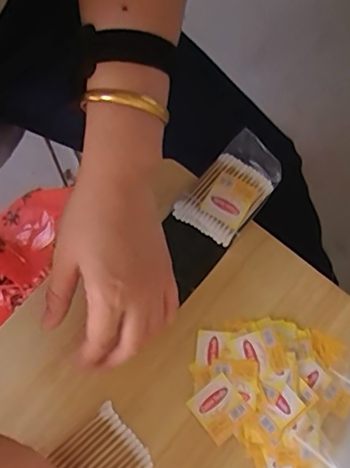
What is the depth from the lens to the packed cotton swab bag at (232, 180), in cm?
49.6
